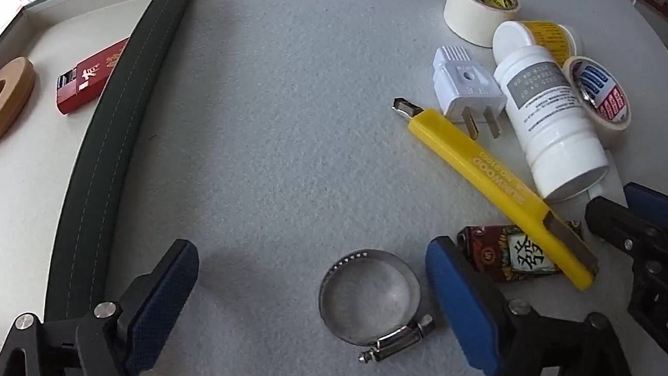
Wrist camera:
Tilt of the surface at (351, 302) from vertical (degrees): 89 deg
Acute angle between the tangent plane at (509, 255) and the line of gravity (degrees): 89 deg
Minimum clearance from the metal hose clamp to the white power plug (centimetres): 6.8 cm
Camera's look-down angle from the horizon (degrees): 66 deg
